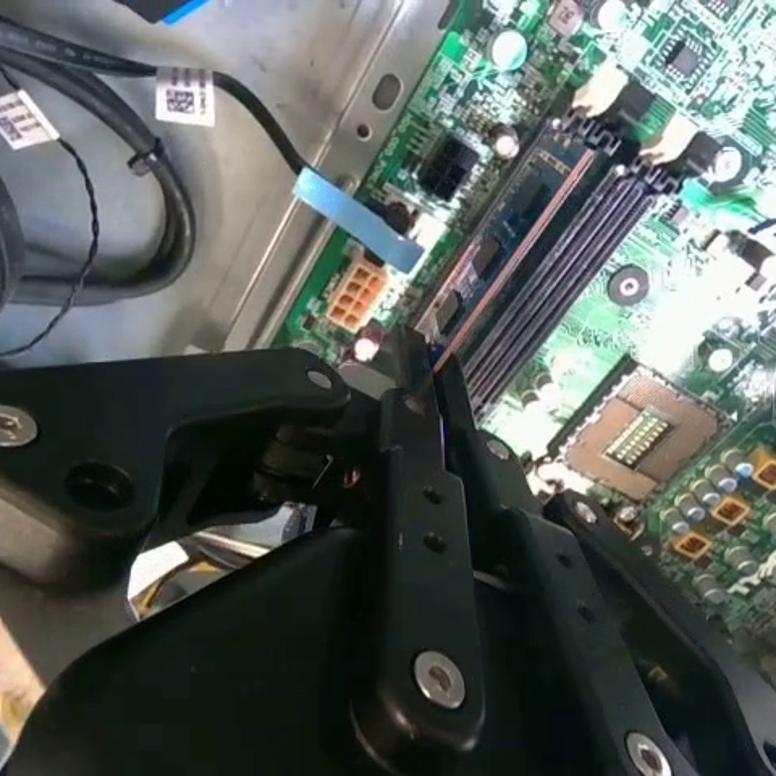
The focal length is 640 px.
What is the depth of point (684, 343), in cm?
19.2
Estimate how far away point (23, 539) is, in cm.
6.4
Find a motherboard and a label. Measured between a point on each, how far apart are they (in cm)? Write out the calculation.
Motherboard: pixel (652, 198), depth ≈ 16.4 cm
Label: pixel (186, 96), depth ≈ 14.8 cm
Difference across the image ≈ 11.6 cm
Depth difference = 16.4 − 14.8 = 1.6 cm
Total distance = √(difference across the image² + depth difference²) = √(11.6² + 1.6²) = 11.7 cm
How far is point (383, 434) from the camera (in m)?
0.106
